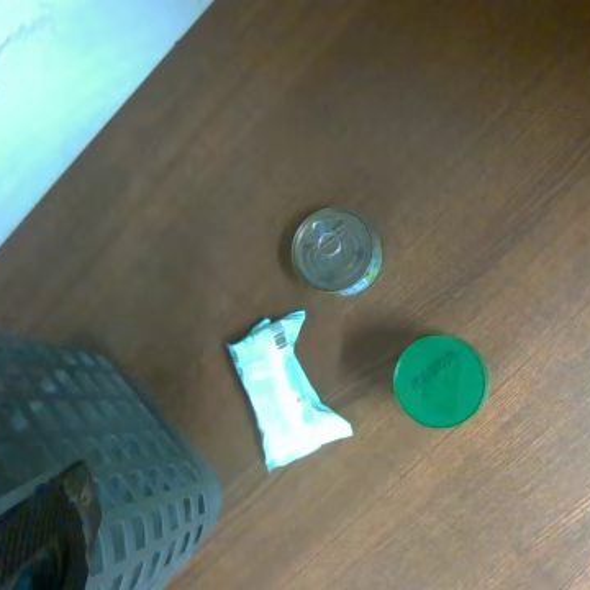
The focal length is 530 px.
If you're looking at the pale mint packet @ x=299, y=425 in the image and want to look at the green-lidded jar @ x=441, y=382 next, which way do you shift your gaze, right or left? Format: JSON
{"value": "right"}
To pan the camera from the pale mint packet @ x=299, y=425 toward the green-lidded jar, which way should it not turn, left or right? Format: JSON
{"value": "left"}
